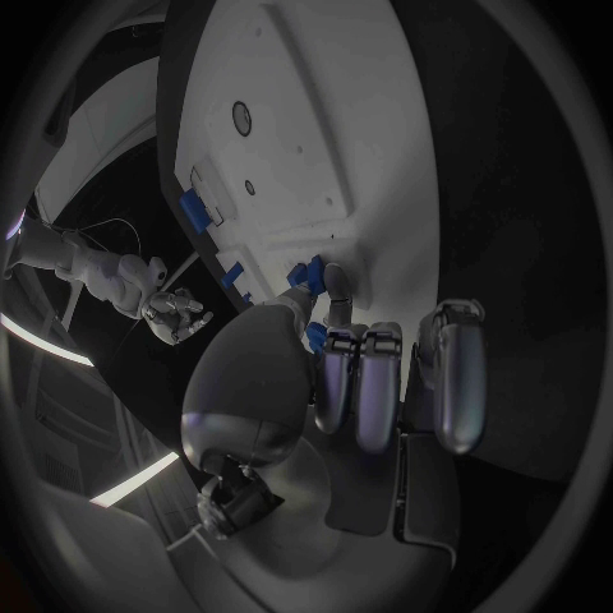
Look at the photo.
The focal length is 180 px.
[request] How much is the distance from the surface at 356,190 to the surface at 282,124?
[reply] The distance is about 5.8 cm.
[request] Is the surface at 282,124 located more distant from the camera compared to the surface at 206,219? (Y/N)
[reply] N.
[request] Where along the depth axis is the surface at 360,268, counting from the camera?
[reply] 12.4 cm from the camera.
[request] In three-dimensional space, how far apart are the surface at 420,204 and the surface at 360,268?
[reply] The distance is about 5.7 cm.
